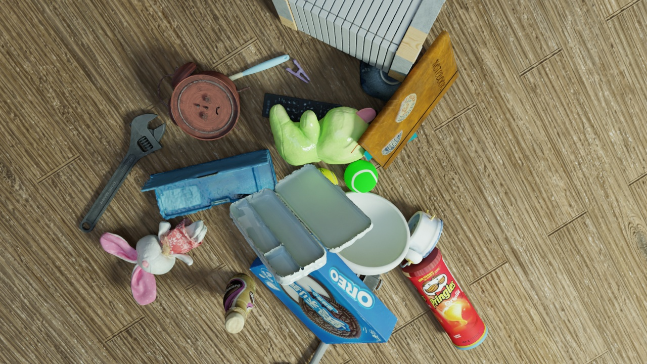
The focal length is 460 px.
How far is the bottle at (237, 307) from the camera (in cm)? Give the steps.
Edge pixels: (241, 273), (233, 333)
True span across the view ≈ 11.5 cm
Apparent span = √((241 - 233)² + (333 - 273)²) = 61 px
Distance = focal length · true span / apparent span = 460 · 11.5 / 61 = 86.7 cm
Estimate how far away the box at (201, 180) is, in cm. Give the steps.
Edge pixels: (141, 190), (272, 160)
True span across the view ≈ 24.8 cm
Apparent span = √((272 - 141)² + (190 - 160)²) = 134 px
Distance = focal length · true span / apparent span = 460 · 24.8 / 134 = 85.1 cm
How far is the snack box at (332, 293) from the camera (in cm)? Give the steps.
Edge pixels: (251, 264), (389, 337)
True span across the view ≈ 29.7 cm
Apparent span = √((389 - 251)² + (337 - 264)²) = 156 px
Distance = focal length · true span / apparent span = 460 · 29.7 / 156 = 87.6 cm
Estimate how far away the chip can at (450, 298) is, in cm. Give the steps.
Edge pixels: (421, 261), (474, 347)
True span across the view ≈ 20.9 cm
Apparent span = √((474 - 421)² + (347 - 261)²) = 101 px
Distance = focal length · true span / apparent span = 460 · 20.9 / 101 = 95.2 cm
